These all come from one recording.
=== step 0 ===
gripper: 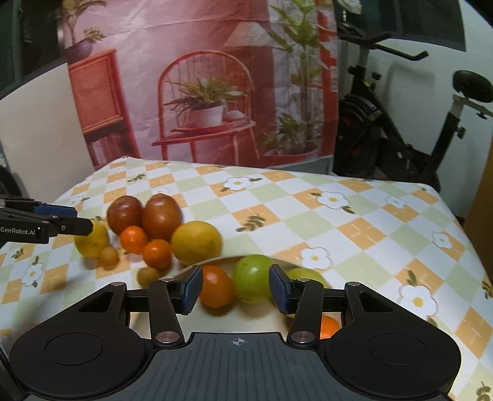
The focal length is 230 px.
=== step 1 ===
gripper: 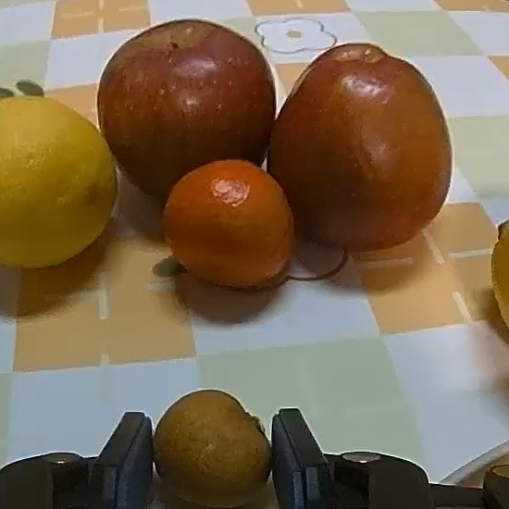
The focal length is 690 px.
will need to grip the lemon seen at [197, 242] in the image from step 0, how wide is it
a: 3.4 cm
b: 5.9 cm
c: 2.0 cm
b
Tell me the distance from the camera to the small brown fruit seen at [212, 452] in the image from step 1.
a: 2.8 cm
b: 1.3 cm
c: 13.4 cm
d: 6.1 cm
c
